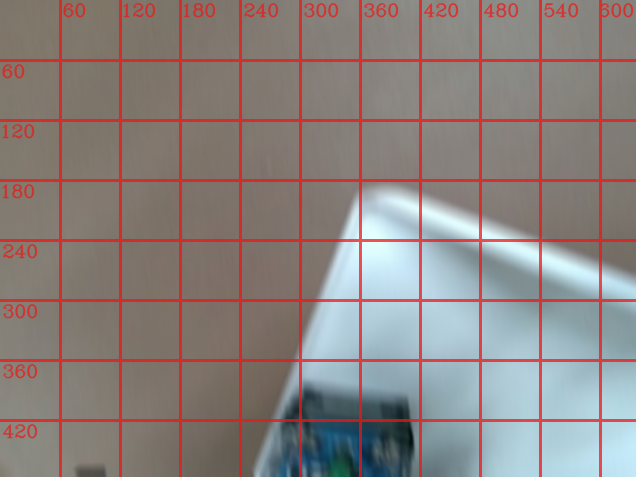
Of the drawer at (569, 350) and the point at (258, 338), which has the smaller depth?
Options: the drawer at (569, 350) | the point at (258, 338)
the drawer at (569, 350)

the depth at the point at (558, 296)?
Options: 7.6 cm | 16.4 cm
16.4 cm

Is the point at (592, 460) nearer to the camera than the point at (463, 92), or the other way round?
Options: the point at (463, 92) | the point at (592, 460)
the point at (592, 460)

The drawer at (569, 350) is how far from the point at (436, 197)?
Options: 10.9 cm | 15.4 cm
15.4 cm

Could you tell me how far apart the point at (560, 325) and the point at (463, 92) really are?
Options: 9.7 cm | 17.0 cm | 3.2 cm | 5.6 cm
17.0 cm

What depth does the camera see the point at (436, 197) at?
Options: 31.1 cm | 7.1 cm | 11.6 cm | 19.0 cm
31.1 cm

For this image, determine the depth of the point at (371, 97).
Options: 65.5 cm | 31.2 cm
31.2 cm

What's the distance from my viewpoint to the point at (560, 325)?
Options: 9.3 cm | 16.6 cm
16.6 cm

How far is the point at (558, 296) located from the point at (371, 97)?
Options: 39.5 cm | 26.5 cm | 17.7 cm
17.7 cm

